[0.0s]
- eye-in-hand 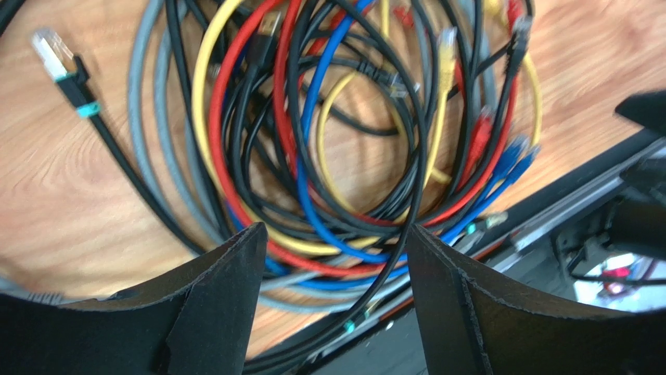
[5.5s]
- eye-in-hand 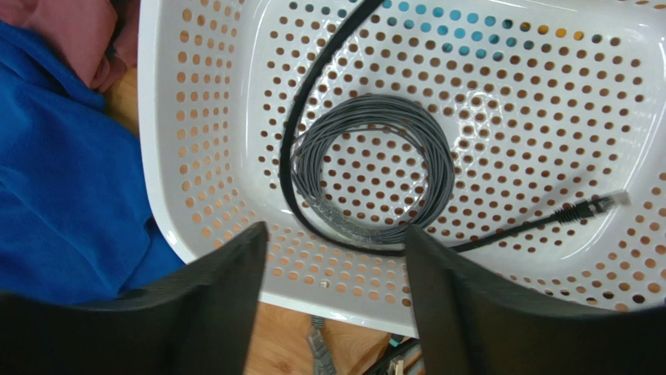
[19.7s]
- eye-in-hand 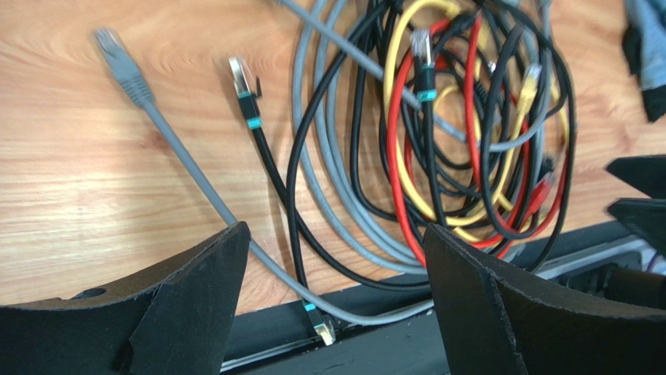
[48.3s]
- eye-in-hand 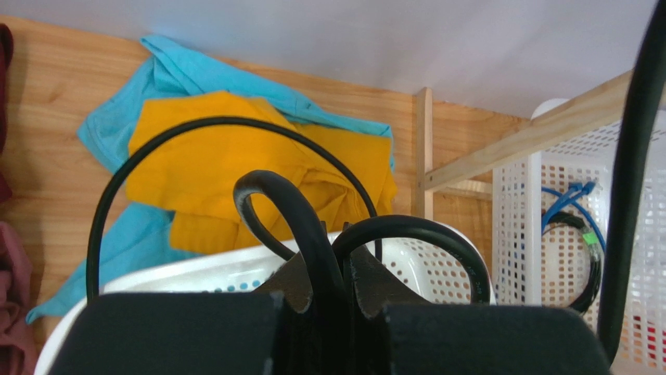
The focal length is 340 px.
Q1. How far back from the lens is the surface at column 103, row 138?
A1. roughly 32.9 cm

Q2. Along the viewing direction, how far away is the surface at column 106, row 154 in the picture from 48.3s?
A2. roughly 32.7 cm

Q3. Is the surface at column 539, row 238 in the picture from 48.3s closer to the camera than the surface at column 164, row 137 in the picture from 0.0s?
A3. no

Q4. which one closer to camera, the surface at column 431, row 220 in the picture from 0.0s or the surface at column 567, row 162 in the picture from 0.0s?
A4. the surface at column 431, row 220 in the picture from 0.0s

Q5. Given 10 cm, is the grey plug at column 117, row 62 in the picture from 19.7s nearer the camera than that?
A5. no

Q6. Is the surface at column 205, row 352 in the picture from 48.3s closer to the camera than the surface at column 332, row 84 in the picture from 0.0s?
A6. yes

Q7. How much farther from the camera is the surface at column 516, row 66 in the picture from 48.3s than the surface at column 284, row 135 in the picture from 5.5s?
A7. 13.8 cm

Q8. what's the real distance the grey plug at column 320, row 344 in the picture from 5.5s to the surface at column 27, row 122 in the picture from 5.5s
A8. roughly 29.0 cm

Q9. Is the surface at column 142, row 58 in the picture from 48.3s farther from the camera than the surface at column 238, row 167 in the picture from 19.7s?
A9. yes

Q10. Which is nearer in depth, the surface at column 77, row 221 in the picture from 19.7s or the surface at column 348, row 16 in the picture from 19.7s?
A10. the surface at column 77, row 221 in the picture from 19.7s

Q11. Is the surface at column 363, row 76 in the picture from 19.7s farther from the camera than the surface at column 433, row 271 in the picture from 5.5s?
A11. yes

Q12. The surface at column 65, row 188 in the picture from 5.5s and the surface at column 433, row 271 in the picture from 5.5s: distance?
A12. roughly 31.1 cm

